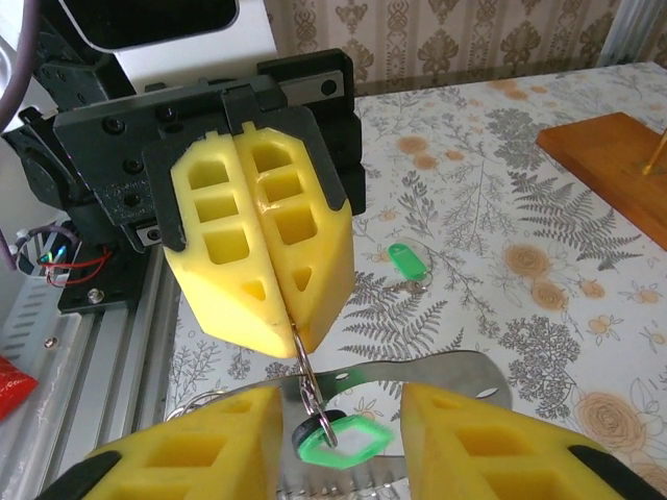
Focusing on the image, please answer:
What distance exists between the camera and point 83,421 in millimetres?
297

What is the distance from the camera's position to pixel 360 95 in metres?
0.698

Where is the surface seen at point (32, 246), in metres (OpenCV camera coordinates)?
(-0.321, -0.004, 0.425)

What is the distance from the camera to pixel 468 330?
1.082 ft

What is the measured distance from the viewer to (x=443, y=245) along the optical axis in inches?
15.57

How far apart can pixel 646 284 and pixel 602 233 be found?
0.065 metres

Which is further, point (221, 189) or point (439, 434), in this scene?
point (221, 189)

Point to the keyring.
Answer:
(303, 359)

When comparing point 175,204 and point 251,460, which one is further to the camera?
point 175,204

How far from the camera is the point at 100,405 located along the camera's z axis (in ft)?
1.001

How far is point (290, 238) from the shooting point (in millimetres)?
114

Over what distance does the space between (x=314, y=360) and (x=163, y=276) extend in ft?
0.584

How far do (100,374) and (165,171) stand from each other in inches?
11.00

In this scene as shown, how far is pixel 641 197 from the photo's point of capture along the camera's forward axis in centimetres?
40.0

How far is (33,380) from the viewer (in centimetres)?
30.9

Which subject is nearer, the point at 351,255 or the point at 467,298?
the point at 351,255

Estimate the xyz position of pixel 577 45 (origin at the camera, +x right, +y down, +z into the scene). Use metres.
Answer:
(0.415, -0.352, 0.692)

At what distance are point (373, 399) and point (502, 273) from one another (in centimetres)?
16.8
